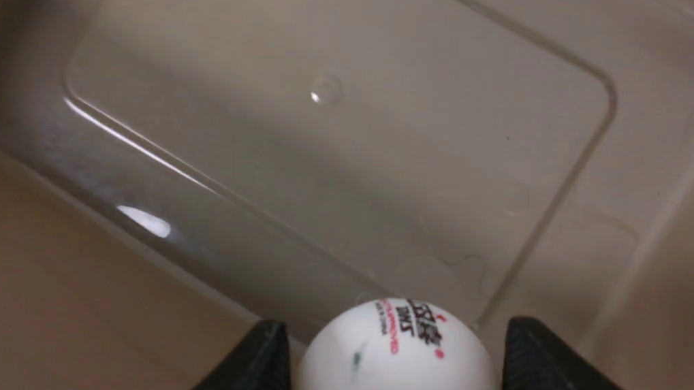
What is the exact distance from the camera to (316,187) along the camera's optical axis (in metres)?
0.211

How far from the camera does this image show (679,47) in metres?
0.194

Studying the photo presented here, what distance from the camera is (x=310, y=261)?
0.693 ft

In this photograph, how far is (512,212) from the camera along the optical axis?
0.669 feet

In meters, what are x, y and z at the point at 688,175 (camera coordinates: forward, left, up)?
(0.197, -0.111, 0.006)

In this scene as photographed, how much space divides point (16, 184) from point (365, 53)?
0.124 m

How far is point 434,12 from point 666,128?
8.5 centimetres

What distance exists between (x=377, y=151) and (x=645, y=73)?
90 millimetres

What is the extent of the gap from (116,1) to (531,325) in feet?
0.601

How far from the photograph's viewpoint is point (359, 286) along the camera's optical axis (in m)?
0.209

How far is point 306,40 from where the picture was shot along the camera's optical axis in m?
0.213

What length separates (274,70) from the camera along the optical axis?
21.4 cm

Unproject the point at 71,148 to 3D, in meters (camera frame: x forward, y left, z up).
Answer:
(0.221, 0.096, 0.016)

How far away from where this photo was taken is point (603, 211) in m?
0.201

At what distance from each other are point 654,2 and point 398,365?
15.4 cm

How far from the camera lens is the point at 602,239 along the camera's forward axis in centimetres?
20.1

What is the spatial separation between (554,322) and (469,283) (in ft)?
0.101

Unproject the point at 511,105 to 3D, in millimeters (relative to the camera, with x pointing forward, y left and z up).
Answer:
(203, -54, 30)
